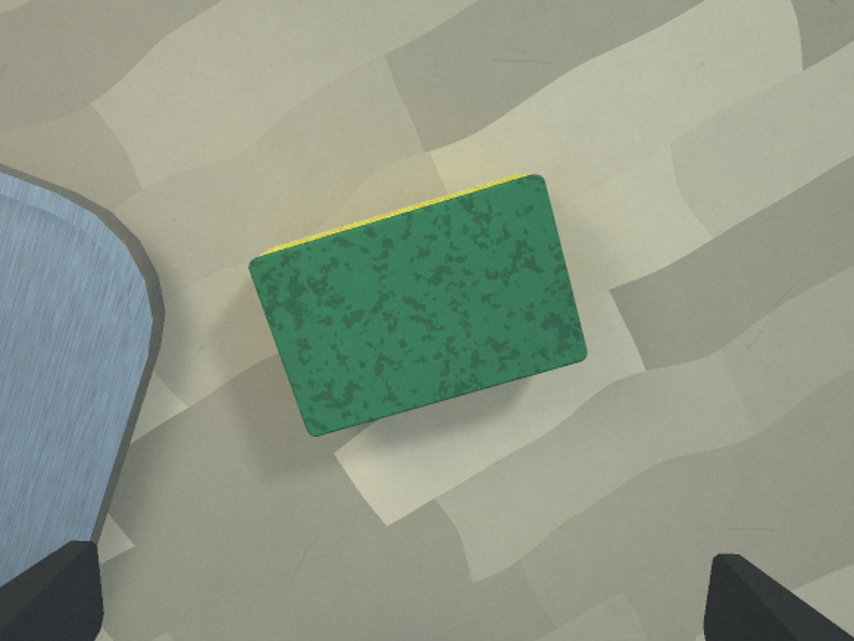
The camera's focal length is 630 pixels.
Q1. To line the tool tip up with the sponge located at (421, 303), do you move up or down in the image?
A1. From the wrist cam's viewpoint, getting the tool on the sponge located at (421, 303) means going up.

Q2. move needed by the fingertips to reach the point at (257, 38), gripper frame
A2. The end effector reaches the point at (257, 38) with its fingertips after moving 5.1 cm to the left, 9.8 cm up and 14.8 cm forward.

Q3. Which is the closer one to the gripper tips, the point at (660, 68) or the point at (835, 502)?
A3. The fingertips lie closer to one of the point at (660, 68) and the point at (835, 502): the point at (660, 68).

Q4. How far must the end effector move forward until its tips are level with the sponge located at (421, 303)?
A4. Depth-wise, along the approach, the sponge located at (421, 303) lies in front of the fingers by 11.6 cm.

